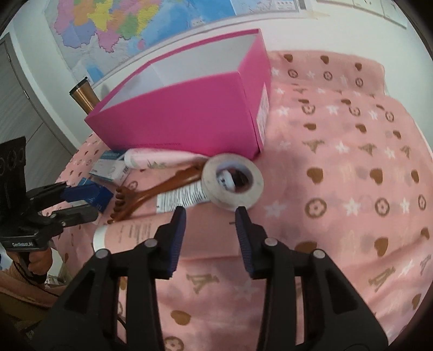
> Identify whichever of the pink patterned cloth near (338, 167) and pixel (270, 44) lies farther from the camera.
pixel (270, 44)
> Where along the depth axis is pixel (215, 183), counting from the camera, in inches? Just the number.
5.7
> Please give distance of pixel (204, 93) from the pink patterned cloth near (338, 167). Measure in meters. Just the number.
0.151
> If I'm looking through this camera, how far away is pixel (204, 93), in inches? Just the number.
5.0
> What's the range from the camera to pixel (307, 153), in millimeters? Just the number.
160
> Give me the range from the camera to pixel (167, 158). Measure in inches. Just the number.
7.3
